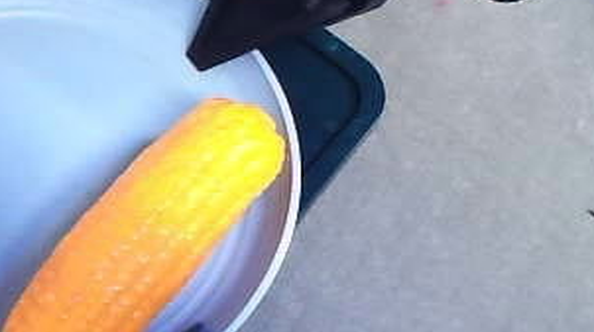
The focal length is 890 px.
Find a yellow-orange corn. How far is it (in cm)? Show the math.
Position in the image: (140, 242)
Opposite edges: (82, 216), (171, 295)
Apparent size = √((171 - 82)² + (295 - 216)²) = 119 px
Real size ≈ 4.4 cm
Depth = focal length × real size / apparent size = 890 × 4.4 / 119 = 32.9 cm
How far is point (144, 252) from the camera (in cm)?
32.3
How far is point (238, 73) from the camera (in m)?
0.382
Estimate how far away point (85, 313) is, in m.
0.311
